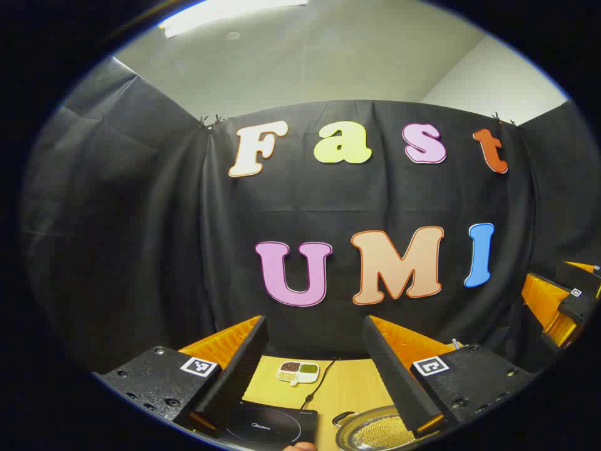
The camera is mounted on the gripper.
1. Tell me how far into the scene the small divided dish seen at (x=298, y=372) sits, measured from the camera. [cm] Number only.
56.0
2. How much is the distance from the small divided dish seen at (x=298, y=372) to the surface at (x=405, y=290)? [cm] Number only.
53.0
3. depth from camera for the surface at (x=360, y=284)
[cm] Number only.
63.6
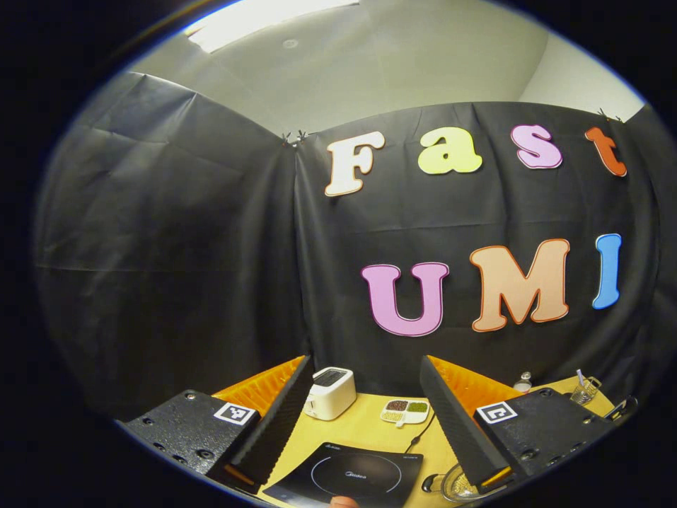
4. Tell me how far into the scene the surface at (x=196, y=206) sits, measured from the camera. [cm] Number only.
54.0
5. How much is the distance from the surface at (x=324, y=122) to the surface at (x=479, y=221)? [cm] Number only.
100.5
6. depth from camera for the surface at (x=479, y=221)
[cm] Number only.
54.9
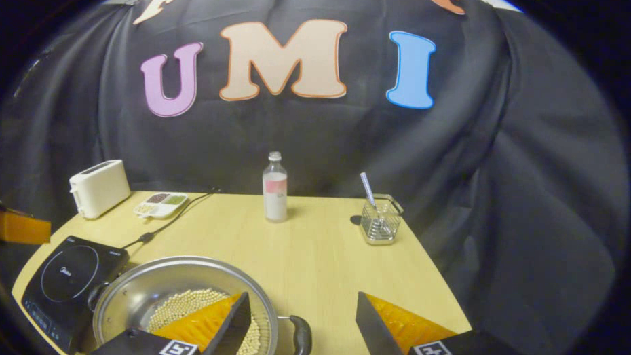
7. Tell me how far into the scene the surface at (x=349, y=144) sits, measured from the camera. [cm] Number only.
67.7
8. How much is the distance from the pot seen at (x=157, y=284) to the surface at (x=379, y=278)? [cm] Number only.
40.8
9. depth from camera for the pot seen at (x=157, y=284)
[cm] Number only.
24.3
